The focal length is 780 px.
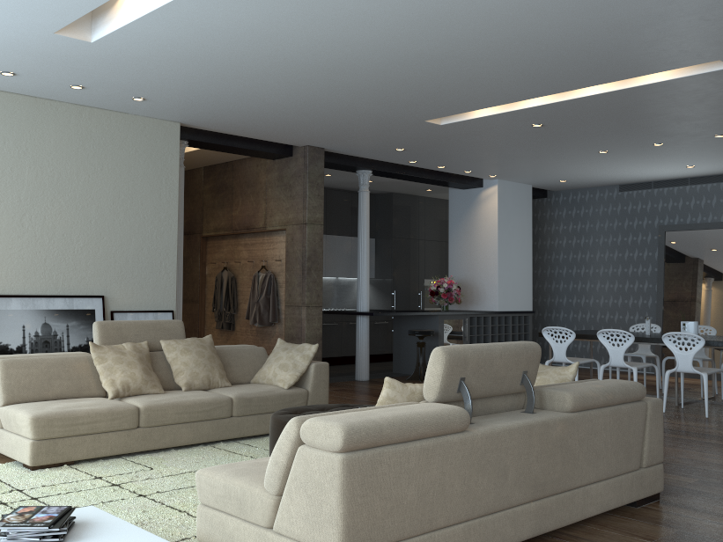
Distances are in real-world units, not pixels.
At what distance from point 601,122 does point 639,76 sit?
1456 millimetres

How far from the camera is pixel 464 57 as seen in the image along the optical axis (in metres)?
5.95

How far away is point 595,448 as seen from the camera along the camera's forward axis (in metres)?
4.11

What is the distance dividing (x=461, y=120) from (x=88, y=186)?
3836mm

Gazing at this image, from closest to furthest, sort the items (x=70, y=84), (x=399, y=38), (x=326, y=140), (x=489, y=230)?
(x=399, y=38)
(x=70, y=84)
(x=326, y=140)
(x=489, y=230)

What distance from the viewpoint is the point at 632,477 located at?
4368mm

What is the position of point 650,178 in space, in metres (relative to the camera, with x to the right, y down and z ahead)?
(4.41, -1.42, 11.99)

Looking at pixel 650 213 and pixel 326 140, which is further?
pixel 650 213

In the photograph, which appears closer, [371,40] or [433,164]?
[371,40]

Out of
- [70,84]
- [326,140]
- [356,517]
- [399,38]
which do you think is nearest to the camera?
[356,517]

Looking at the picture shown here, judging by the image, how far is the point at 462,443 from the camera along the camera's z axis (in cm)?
336

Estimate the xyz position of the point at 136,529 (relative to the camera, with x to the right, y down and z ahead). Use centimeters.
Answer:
(-94, 108, 328)

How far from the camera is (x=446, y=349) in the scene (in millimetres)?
3571

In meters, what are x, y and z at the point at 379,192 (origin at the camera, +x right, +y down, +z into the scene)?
(0.31, -1.41, 13.89)

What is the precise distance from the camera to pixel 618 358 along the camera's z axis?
27.9 feet

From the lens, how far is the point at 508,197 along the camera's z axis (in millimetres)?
12394

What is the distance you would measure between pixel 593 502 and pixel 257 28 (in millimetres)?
3651

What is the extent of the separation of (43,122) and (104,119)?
0.62 metres

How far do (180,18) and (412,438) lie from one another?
3366mm

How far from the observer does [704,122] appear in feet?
26.7

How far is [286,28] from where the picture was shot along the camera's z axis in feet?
17.4

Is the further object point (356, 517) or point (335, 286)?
point (335, 286)

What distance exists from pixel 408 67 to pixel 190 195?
599 centimetres
